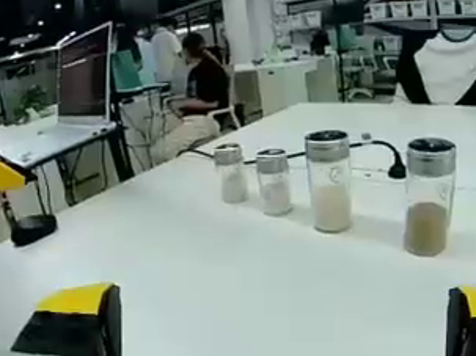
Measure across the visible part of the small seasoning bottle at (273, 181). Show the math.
True size ≈ 9.8 cm
Endpoints: (270, 149), (278, 216)
Size in pixels = √((278 - 270)² + (216 - 149)²) = 67 px
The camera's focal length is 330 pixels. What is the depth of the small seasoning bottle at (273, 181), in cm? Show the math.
Distance = focal length · true size / size in pixels = 330 · 9.8 / 67 = 48.3 cm
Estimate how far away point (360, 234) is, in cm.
40.1
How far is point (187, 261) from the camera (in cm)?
38.6
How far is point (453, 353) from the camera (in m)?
0.07
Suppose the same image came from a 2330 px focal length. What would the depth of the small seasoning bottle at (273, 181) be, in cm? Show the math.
Distance = focal length · true size / size in pixels = 2330 · 9.8 / 67 = 340.8 cm
